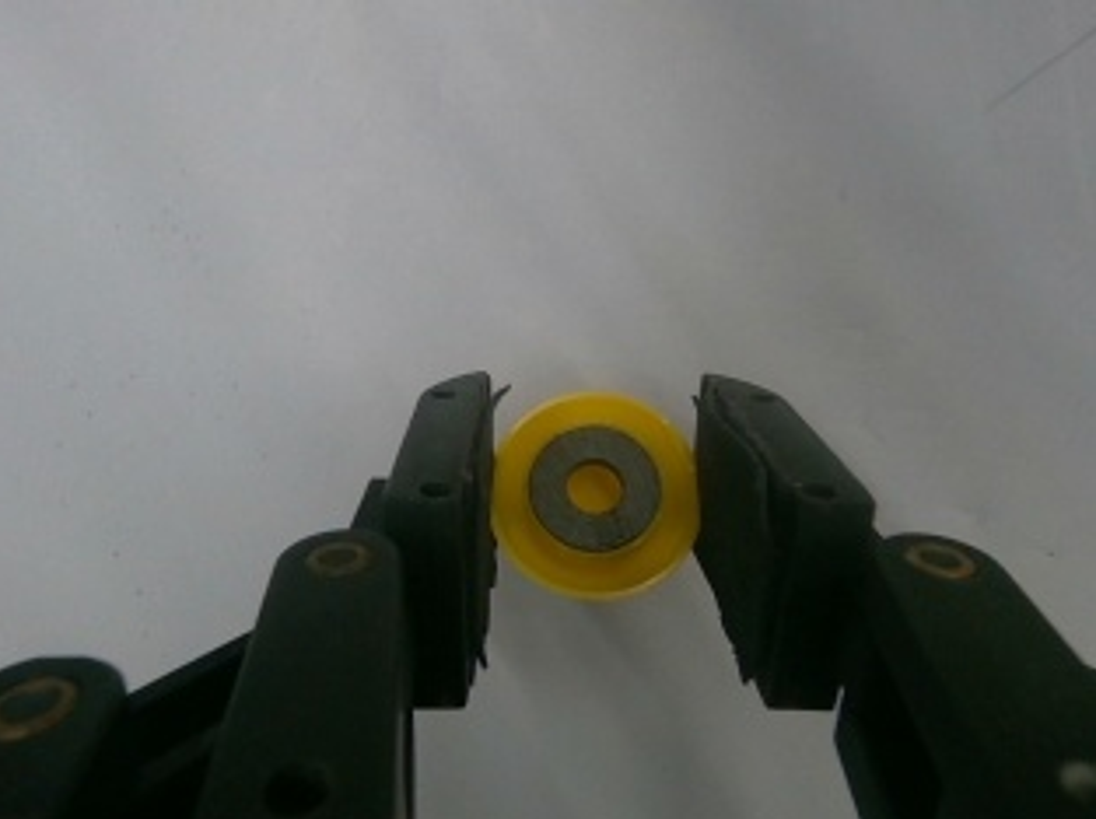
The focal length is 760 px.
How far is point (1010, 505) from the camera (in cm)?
12.5
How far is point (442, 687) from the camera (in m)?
0.080
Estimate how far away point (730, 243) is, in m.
0.131
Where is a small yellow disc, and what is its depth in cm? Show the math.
Pixel: (611, 572)
Opposite edges: (595, 393), (595, 596)
Apparent span = 596 - 393 = 203 px
Real span ≈ 2.6 cm
Depth = focal length · real span / apparent span = 760 · 2.6 / 203 = 9.7 cm
